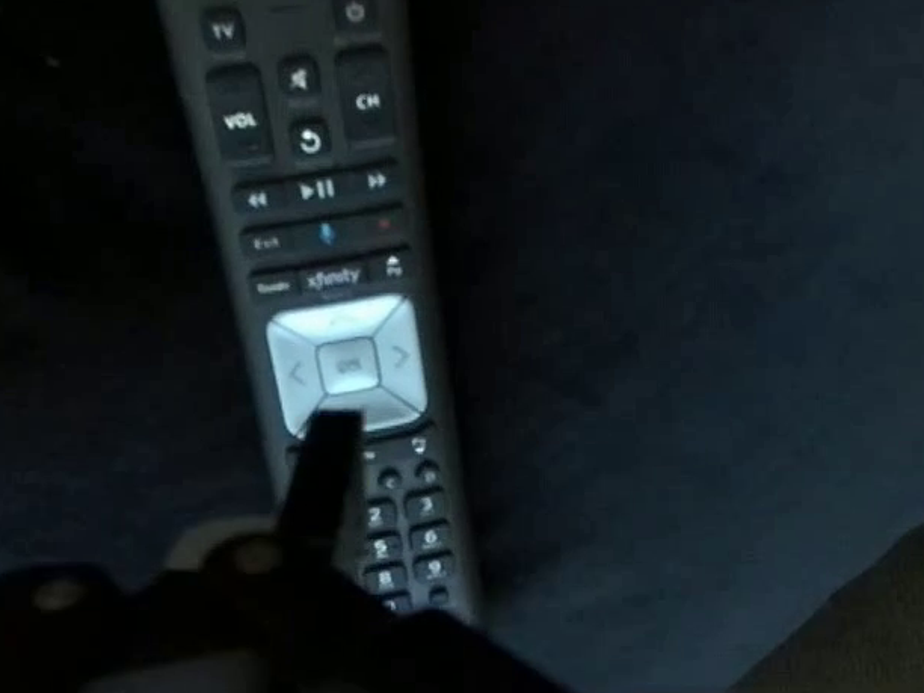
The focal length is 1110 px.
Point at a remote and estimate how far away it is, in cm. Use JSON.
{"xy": [281, 9], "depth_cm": 22.8}
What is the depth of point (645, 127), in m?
0.260
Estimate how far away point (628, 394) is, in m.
0.293
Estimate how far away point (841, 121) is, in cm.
27.9
